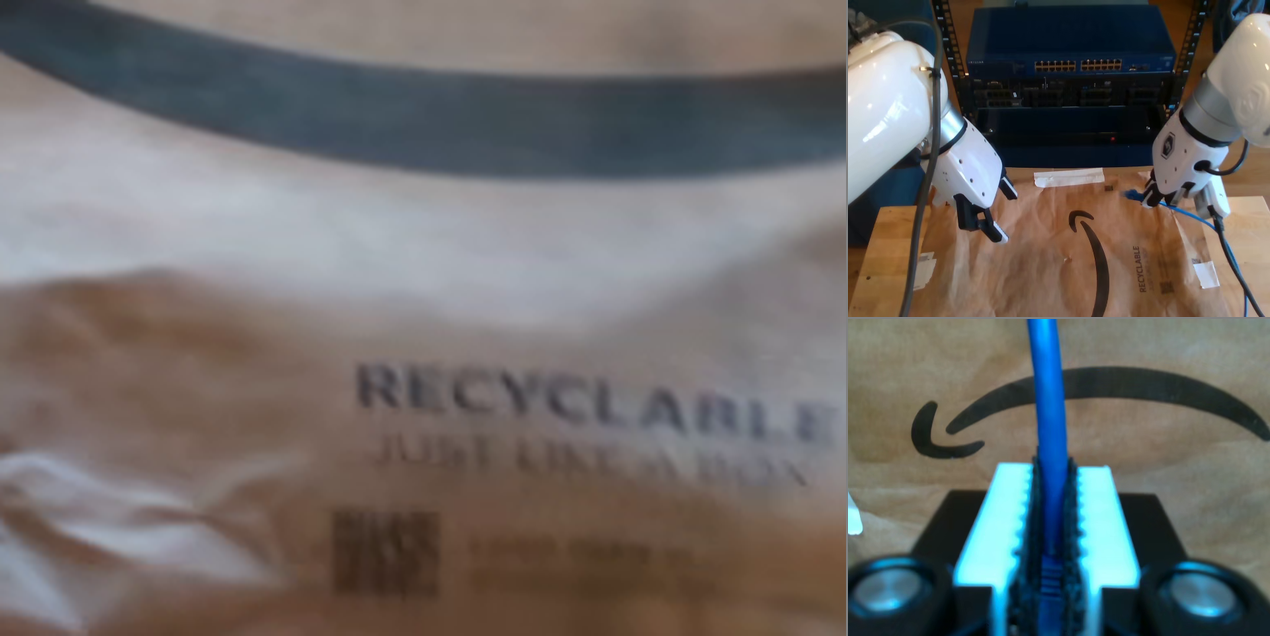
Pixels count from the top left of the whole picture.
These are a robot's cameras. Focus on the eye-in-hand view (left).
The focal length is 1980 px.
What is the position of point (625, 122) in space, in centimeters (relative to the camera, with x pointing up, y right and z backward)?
(3.2, 3.3, -33.1)

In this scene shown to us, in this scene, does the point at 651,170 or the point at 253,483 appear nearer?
the point at 651,170

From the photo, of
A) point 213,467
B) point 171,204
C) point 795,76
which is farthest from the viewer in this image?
point 213,467

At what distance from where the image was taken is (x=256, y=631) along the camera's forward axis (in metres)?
0.430

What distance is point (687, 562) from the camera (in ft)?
1.345

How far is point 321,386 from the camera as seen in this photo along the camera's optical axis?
1.269 ft

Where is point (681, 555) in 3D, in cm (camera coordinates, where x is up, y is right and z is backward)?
(-4.8, 5.2, -40.9)

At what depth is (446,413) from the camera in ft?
1.276

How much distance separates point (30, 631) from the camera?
435 mm

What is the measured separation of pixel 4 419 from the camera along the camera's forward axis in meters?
0.400

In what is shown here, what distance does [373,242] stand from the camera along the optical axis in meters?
0.357

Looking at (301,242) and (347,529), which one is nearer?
(301,242)

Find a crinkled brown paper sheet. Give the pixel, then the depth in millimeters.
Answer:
(299, 174), 346 millimeters

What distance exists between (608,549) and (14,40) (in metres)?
0.164

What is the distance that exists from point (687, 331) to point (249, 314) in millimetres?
81

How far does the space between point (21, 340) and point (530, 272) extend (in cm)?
10.2

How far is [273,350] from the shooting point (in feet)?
1.251
